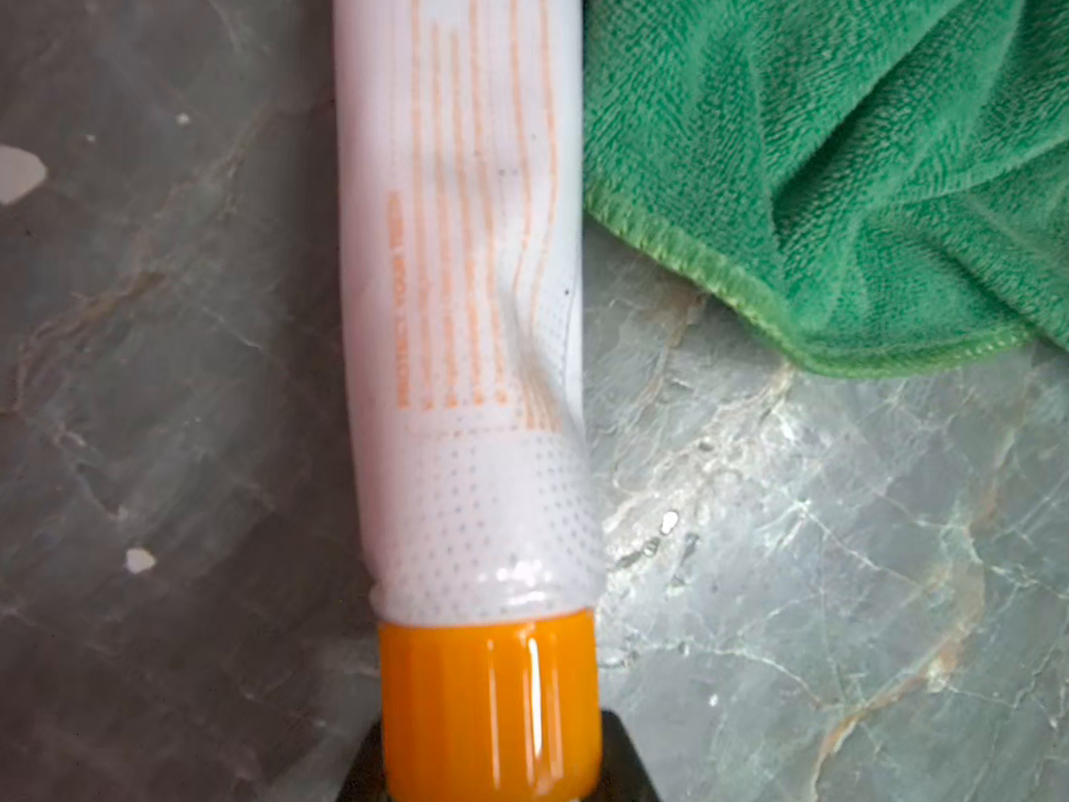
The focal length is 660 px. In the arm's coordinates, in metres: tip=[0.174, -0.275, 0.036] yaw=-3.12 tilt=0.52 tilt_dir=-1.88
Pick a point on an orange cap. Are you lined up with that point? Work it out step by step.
Orange cap: pixel (489, 695)
Going straight down, the gripper lands at: (468, 669)
Gap right in the image: about -0.004 m
Gap up in the image: about 0.015 m (measured in the arm's xy plane; from this camera angle, the point appears below the landing spot)
Image right, in the arm's axes = (cos(yaw), sin(yaw)) = (cos(-3.12), sin(-3.12)) = (-1.000, -0.022)
Image up, in the arm's axes = (-sin(yaw), cos(yaw)) = (0.022, -1.000)
Move = gap right * image right + gap up * image up = -0.004 * (-1.000, -0.022) + 0.015 * (0.022, -1.000) = (0.004, -0.015) m
New position = tip + move = (0.174, -0.275) + (0.004, -0.015) = (0.178, -0.290) m
Length of the move = sqrt(0.004^2 + (-0.015)^2) = 0.016 m
Lined up (within 0.02 m)? 0.016 < 0.02, so yes
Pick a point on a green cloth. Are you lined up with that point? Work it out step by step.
Green cloth: pixel (986, 36)
Going straight down, the gripper lands at: (468, 669)
Gap right in the image: about 0.090 m
Gap up in the image: about 0.106 m
Image right, in the arm's axes = (cos(yaw), sin(yaw)) = (cos(-3.12), sin(-3.12)) = (-1.000, -0.022)
Image up, in the arm's axes = (-sin(yaw), cos(yaw)) = (0.022, -1.000)
Move = gap right * image right + gap up * image up = 0.090 * (-1.000, -0.022) + 0.106 * (0.022, -1.000) = (-0.088, -0.108) m
New position = tip + move = (0.174, -0.275) + (-0.088, -0.108) = (0.086, -0.383) m
Length of the move = sqrt((-0.088)^2 + (-0.108)^2) = 0.139 m
Lined up (within 0.02 m)? 0.139 >= 0.02, so no
